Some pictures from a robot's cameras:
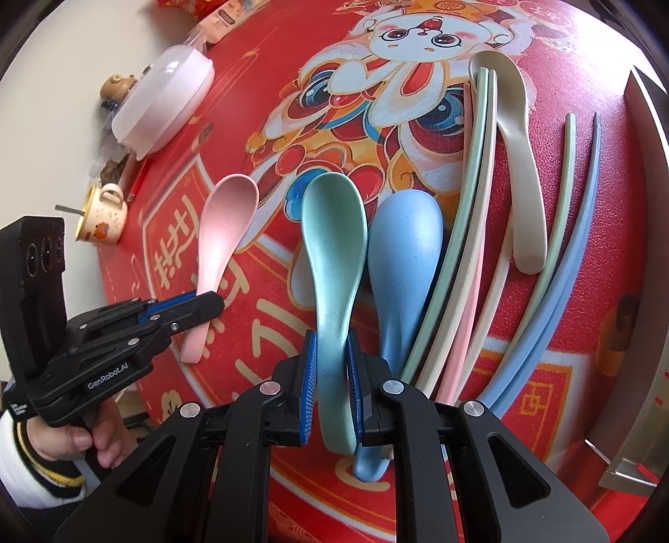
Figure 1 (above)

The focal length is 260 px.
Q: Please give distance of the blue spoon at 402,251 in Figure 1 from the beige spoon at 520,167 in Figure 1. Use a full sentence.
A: The distance separating the blue spoon at 402,251 in Figure 1 and the beige spoon at 520,167 in Figure 1 is roughly 7.2 cm.
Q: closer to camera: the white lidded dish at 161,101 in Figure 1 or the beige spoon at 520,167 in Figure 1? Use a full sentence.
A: Of the white lidded dish at 161,101 in Figure 1 and the beige spoon at 520,167 in Figure 1, the one in front from the camera's view is the beige spoon.
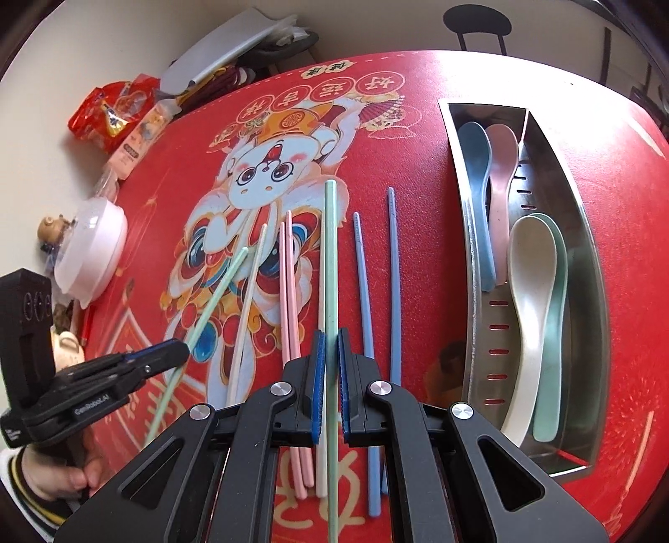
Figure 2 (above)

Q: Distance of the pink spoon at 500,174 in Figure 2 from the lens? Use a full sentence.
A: The estimated depth of the pink spoon at 500,174 in Figure 2 from the camera is 15.9 cm.
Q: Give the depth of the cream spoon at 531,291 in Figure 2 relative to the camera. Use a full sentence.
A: The estimated depth of the cream spoon at 531,291 in Figure 2 from the camera is 12.3 cm.
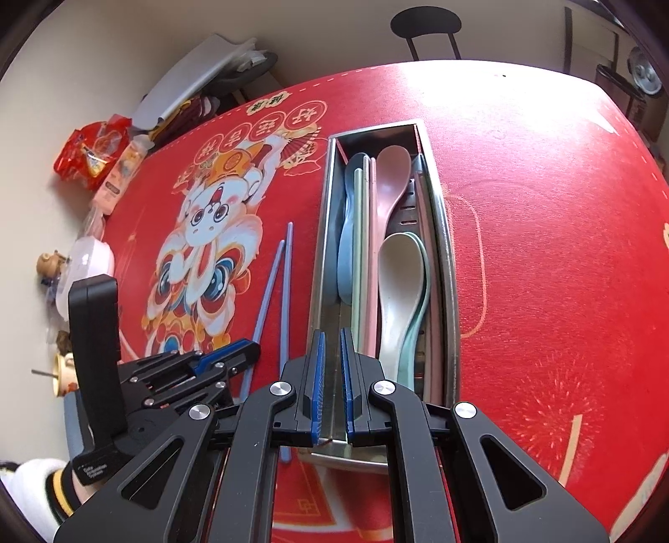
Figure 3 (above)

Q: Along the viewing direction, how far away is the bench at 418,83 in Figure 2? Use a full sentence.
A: In camera coordinates, the bench at 418,83 in Figure 2 has a depth of 25.8 cm.
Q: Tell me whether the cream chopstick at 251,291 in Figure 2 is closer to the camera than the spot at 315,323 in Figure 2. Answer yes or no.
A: No
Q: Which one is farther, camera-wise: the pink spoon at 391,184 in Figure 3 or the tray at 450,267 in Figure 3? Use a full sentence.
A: Between the tray at 450,267 in Figure 3 and the pink spoon at 391,184 in Figure 3, the one that lies farther from the camera is the pink spoon.
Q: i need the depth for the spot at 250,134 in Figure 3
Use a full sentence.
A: Relative to the camera, the spot at 250,134 in Figure 3 sits at a depth of 38.5 cm.
